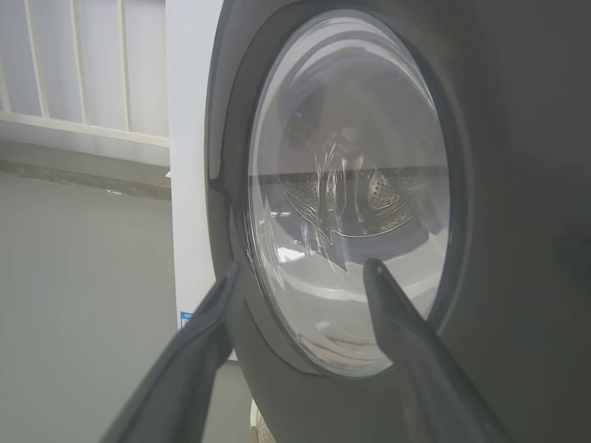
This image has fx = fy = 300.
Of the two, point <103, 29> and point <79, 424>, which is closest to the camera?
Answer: Point <79, 424>
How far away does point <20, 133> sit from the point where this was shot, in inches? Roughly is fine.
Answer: About 61 in
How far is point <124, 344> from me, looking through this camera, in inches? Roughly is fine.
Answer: About 26 in
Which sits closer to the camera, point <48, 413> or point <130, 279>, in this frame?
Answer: Point <48, 413>
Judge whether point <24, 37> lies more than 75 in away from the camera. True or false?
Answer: False
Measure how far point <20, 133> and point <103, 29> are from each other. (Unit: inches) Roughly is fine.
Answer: About 29 in
